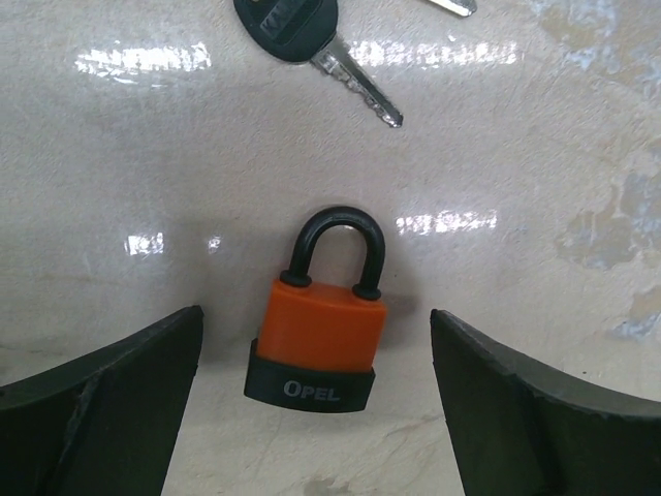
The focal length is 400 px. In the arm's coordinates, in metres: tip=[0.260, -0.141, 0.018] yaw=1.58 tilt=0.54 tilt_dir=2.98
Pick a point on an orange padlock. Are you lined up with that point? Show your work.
Orange padlock: pixel (313, 351)
Where the gripper would land: (314, 317)
Offset right in the image ≈ -0.001 m
Offset up in the image ≈ -0.005 m
Image right, in the arm's axes = (cos(yaw), sin(yaw)) = (cos(1.58), sin(1.58)) = (-0.009, 1.000)
Image up, in the arm's axes = (-sin(yaw), cos(yaw)) = (-1.000, -0.009)
Move = offset right × image right + offset up × image up = -0.001 × (-0.009, 1.000) + (-0.005) × (-1.000, -0.009) = (0.005, -0.001) m
Goal = tip + move = (0.260, -0.141) + (0.005, -0.001) = (0.265, -0.142) m
Length of the move = √(0.005² + (-0.001)²) = 0.005 m
Lined up (within 0.02 m)? 0.005 < 0.02, so yes
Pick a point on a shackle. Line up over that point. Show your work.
Shackle: pixel (336, 216)
Where the gripper would land: (314, 317)
Offset right in the image ≈ 0.008 m
Offset up in the image ≈ 0.038 m
Image right, in the arm's axes = (cos(yaw), sin(yaw)) = (cos(1.58), sin(1.58)) = (-0.009, 1.000)
Image up, in the arm's axes = (-sin(yaw), cos(yaw)) = (-1.000, -0.009)
Move = offset right × image right + offset up × image up = 0.008 × (-0.009, 1.000) + 0.038 × (-1.000, -0.009) = (-0.038, 0.008) m
Goal = tip + move = (0.260, -0.141) + (-0.038, 0.008) = (0.222, -0.133) m
Length of the move = √((-0.038)² + 0.008²) = 0.039 m
Lined up already (within 0.02 m)? 0.039 ≥ 0.02, so no
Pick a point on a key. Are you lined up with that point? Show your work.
Key: pixel (294, 30)
Where the gripper would land: (314, 317)
Offset right in the image ≈ -0.005 m
Offset up in the image ≈ 0.095 m
Image right, in the arm's axes = (cos(yaw), sin(yaw)) = (cos(1.58), sin(1.58)) = (-0.009, 1.000)
Image up, in the arm's axes = (-sin(yaw), cos(yaw)) = (-1.000, -0.009)
Move = offset right × image right + offset up × image up = -0.005 × (-0.009, 1.000) + 0.095 × (-1.000, -0.009) = (-0.095, -0.006) m
Goal = tip + move = (0.260, -0.141) + (-0.095, -0.006) = (0.165, -0.147) m
Length of the move = √((-0.095)² + (-0.006)²) = 0.095 m
Lined up (within 0.02 m)? 0.095 ≥ 0.02, so no
